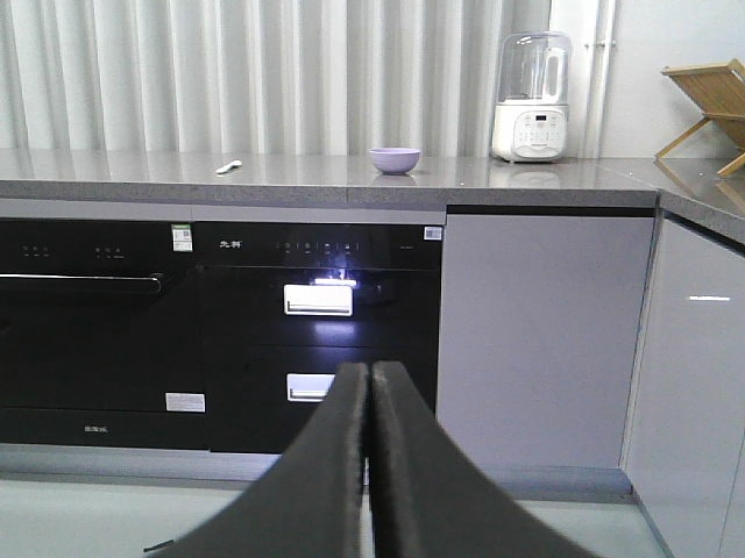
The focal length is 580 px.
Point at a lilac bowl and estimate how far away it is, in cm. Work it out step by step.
Position in the image: (389, 159)
Endpoints: (371, 161), (417, 161)
Apparent size = 417 − 371 = 46 px
Real size ≈ 11.3 cm
Depth = focal length × real size ÷ apparent size = 580 × 11.3 ÷ 46 = 142.5 cm
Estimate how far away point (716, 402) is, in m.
1.031
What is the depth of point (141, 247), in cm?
136.2
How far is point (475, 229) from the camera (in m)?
1.303
